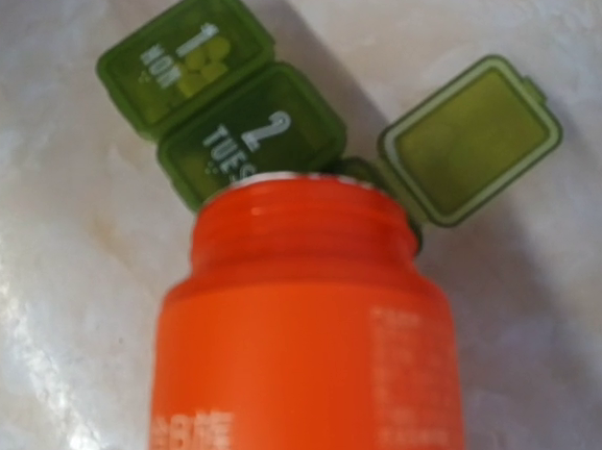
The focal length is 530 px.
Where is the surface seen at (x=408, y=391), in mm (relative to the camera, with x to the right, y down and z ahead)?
(14, 22, 67)

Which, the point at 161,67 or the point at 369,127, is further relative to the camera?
the point at 369,127

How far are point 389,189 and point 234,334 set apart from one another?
0.220 feet

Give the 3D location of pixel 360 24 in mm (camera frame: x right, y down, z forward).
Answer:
(18, -60, 153)

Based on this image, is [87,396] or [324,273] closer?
[324,273]

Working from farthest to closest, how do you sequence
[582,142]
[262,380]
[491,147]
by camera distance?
[582,142], [491,147], [262,380]

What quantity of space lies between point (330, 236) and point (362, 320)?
0.01 metres

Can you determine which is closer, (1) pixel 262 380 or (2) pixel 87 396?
(1) pixel 262 380

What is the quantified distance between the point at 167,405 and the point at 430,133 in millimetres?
88

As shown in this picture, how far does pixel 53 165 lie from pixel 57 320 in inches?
1.80

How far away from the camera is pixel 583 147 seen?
0.15 metres

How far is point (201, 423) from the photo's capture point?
64 millimetres

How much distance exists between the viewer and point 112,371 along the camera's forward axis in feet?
0.46

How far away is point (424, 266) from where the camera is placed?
143 millimetres

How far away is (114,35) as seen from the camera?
0.15 meters

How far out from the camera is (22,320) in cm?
14.3

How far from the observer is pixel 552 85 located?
0.15 meters

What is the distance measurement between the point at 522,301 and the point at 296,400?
0.10m

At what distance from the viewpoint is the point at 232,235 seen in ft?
0.26

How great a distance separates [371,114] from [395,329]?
92 mm

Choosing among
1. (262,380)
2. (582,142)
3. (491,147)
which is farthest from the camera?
(582,142)

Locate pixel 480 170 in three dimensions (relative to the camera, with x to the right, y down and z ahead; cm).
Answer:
(4.3, -1.3, 12.2)

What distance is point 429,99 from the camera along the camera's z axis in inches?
4.99
